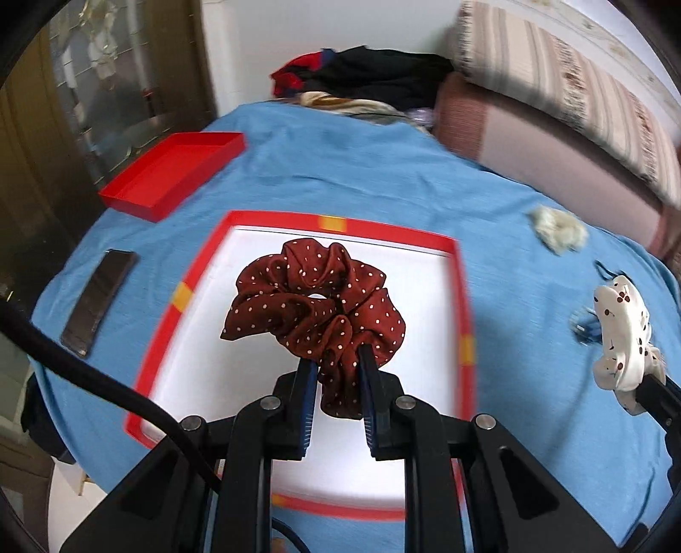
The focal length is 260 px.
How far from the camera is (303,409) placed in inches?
3.03

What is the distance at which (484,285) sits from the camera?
0.264 meters

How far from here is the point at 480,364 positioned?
21.1 cm

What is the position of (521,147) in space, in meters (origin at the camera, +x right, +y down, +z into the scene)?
(0.392, -0.294, 0.402)

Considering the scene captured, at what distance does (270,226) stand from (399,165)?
239 millimetres

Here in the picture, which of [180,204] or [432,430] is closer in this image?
[432,430]

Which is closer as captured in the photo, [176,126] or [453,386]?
[453,386]

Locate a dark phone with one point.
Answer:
(98, 301)

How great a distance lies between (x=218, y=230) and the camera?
0.881ft

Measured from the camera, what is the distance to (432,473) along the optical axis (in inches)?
1.86

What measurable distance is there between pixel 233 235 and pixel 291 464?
0.251 m

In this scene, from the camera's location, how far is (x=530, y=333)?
0.227 meters

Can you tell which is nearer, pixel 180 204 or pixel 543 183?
pixel 180 204

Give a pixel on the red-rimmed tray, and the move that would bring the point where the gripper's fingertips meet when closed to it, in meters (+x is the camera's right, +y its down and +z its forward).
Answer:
[463,297], offset (0.116, -0.023, 0.093)

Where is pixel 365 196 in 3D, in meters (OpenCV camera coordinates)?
(0.036, -0.121, 0.344)

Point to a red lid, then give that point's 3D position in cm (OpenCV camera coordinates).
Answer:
[170, 174], at (-32.3, -21.2, 39.3)

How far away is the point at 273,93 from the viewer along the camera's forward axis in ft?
2.314

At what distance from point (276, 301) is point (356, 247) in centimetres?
18.5

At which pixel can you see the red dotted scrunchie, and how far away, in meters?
(315, 304), 0.111 meters

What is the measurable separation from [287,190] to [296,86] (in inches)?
18.34

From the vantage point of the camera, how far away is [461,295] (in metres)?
0.229
